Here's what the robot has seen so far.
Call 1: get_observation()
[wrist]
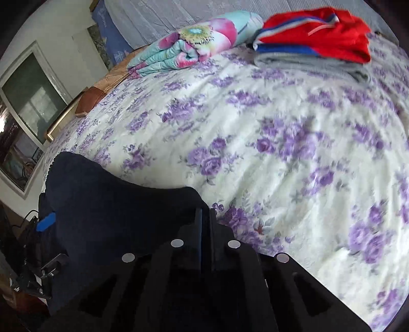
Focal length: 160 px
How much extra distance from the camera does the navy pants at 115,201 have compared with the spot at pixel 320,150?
0.9 inches
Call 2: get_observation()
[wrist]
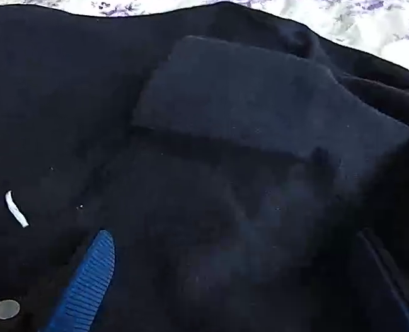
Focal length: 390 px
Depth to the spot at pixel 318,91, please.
5.2 inches
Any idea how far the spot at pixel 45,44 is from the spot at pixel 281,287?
8.7 inches
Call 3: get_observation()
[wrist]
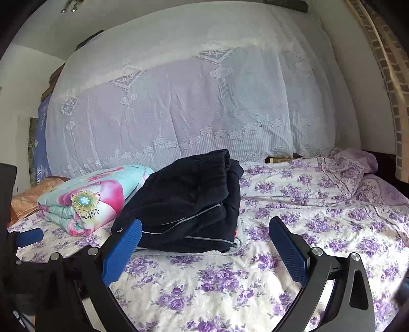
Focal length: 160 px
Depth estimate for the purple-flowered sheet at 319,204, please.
14.4 inches
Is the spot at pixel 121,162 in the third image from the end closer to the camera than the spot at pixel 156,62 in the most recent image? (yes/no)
yes
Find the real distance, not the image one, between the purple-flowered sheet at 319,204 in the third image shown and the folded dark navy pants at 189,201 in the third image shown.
15.1 inches
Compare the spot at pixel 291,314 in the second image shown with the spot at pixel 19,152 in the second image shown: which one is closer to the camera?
the spot at pixel 291,314 in the second image shown
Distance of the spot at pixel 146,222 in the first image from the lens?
4.6 inches
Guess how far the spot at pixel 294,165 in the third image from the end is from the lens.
4.4 inches
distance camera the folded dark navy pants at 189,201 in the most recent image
9.4 inches
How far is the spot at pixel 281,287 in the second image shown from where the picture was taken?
4.1 inches
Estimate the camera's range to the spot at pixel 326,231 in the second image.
4.4 inches
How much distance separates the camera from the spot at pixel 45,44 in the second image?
9.5 inches
